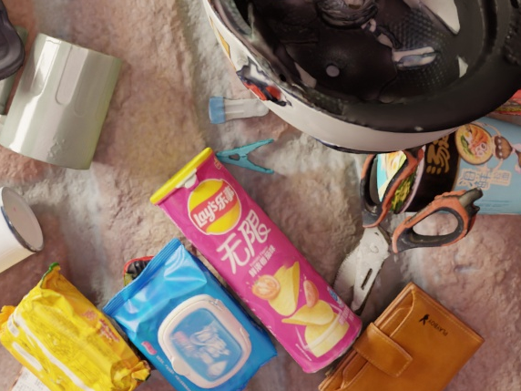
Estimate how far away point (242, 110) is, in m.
0.757
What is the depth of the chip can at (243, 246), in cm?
74.9
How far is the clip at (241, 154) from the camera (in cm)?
77.3
